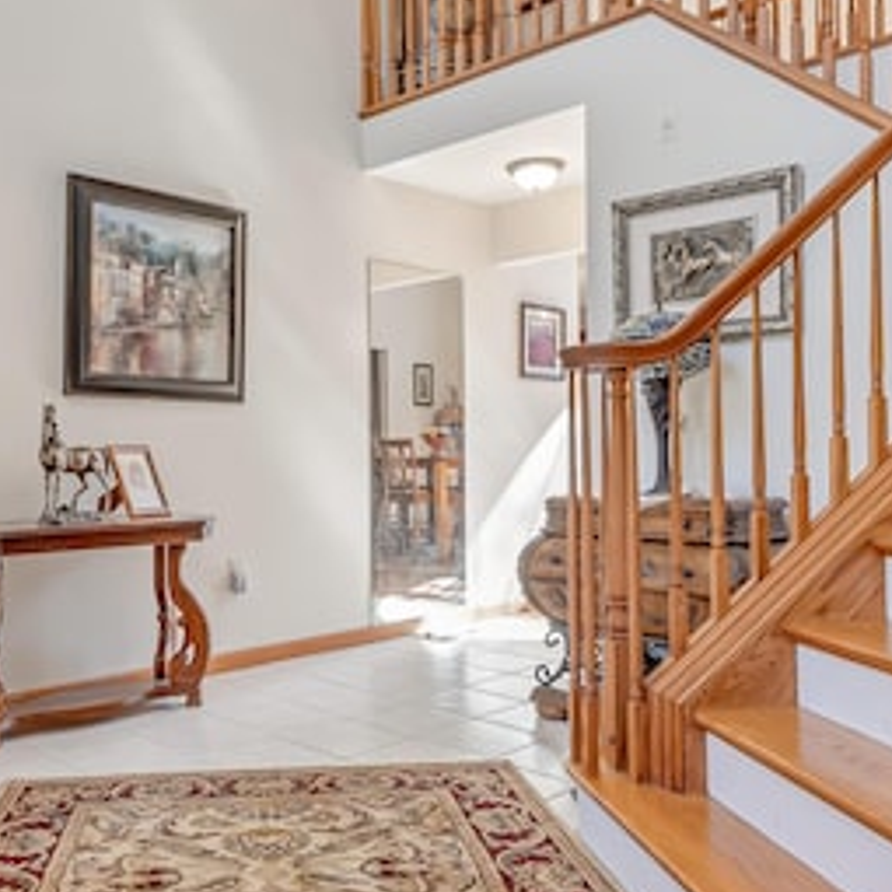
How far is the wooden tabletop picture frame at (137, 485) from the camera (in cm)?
378.4
